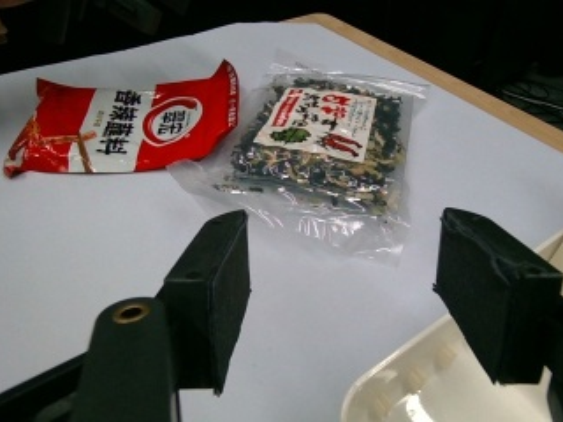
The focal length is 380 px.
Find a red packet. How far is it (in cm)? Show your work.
Pixel: (99, 129)
Endpoints: (21, 132), (237, 111)
Size in the image = sqrt((237 - 21)**2 + (132 - 111)**2) = 217 px
Actual size ~ 20.1 cm
Distance = focal length * actual size / size in the image = 380 * 20.1 / 217 = 35.2 cm
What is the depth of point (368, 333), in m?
0.25
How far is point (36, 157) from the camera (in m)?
0.34
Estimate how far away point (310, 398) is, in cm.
21.7
